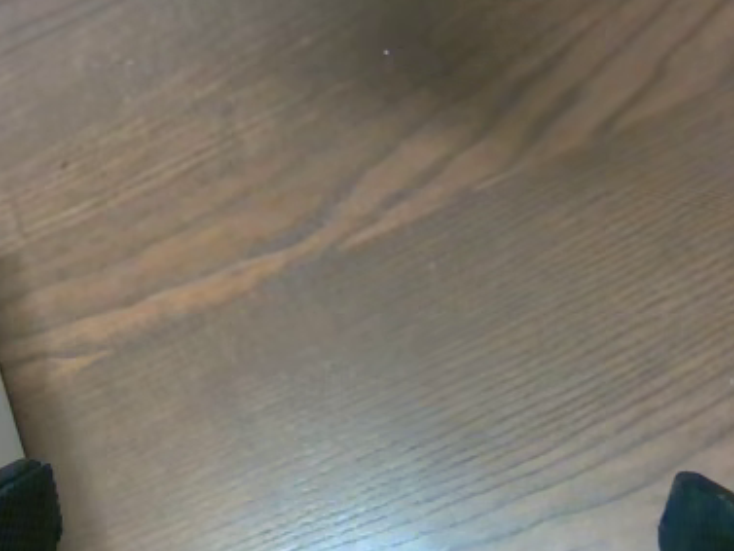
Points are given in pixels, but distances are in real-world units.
The point at 731,259 and the point at 318,439 are 22.3 cm apart.
The point at 318,439 has a depth from the camera of 32.7 cm.
The depth at the point at 655,528 is 30.0 cm.
The segment joining the point at 402,0 and the point at 655,528 has a length of 29.9 cm.
Measured in 3D, the distance from the point at 308,69 to the point at 211,201 is 9.1 cm.
